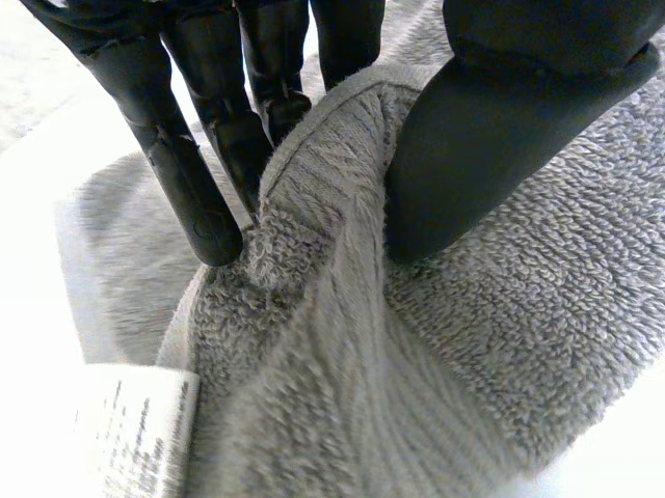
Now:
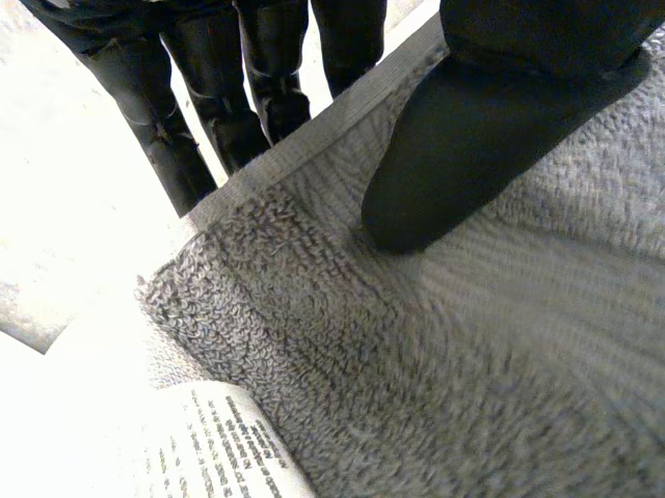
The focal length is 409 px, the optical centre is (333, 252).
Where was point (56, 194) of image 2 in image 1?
out of view
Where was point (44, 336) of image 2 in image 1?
out of view
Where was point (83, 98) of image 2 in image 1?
out of view
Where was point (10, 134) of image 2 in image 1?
out of view
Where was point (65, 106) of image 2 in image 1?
out of view
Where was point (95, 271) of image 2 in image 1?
out of view
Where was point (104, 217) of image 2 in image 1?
out of view
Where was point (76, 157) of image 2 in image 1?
out of view
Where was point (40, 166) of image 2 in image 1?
out of view
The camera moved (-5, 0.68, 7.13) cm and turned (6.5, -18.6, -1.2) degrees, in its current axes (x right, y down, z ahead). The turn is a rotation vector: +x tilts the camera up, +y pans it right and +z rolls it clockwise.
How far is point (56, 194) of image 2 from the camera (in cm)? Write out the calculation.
In image 1: out of view, so can't triangulate
Estimated depth: about 48.0 cm
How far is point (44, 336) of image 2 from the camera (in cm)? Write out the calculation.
In image 1: out of view, so can't triangulate
Estimated depth: about 52.4 cm
